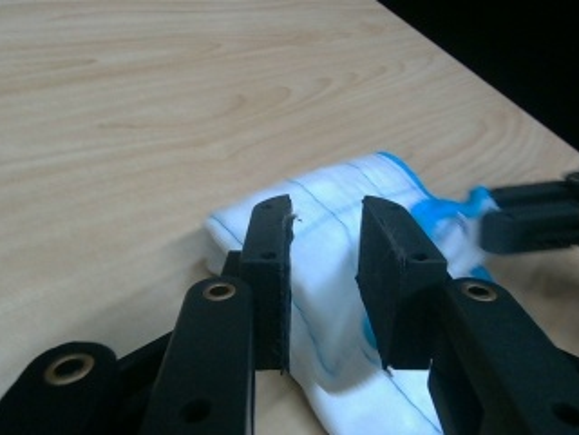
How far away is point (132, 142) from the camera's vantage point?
211 millimetres

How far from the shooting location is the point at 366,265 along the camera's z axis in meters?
0.10

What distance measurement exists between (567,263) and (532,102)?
309mm

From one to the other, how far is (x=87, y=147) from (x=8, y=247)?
6.5 cm

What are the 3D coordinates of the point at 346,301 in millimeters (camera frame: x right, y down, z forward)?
(22, 33, 154)

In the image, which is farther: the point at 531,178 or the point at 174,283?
the point at 531,178

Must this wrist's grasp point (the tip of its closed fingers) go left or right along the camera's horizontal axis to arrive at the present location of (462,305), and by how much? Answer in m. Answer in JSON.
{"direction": "right", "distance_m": 0.020}

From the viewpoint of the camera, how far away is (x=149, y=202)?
7.46 inches

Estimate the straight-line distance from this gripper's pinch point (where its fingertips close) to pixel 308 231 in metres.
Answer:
0.06

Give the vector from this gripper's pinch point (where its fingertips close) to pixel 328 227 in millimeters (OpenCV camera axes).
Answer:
(8, -3, 61)

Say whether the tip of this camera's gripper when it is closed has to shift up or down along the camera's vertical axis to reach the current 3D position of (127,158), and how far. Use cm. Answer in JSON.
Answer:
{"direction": "up", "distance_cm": 3.8}

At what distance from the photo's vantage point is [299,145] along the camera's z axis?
0.841 ft

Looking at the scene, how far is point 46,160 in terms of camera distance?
185 millimetres

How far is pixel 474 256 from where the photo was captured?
0.18 m

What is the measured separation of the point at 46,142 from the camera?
192 mm

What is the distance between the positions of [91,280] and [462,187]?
0.25 metres

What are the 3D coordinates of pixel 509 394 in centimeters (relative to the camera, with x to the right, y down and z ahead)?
(2.8, 2.2, 5.0)

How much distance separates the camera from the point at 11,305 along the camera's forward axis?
0.14 meters

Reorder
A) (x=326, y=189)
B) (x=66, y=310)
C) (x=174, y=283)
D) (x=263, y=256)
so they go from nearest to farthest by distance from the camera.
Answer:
(x=263, y=256) < (x=66, y=310) < (x=174, y=283) < (x=326, y=189)

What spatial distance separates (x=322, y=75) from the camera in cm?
32.8

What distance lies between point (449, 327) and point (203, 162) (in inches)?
6.90

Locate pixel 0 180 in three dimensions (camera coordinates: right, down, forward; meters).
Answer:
(-0.127, -0.016, 0.171)

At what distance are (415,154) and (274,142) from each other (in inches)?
4.50

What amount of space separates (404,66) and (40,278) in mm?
370

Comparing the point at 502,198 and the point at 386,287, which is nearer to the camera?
the point at 386,287

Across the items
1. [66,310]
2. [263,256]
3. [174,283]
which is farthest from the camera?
[174,283]

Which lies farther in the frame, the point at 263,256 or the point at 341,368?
the point at 341,368
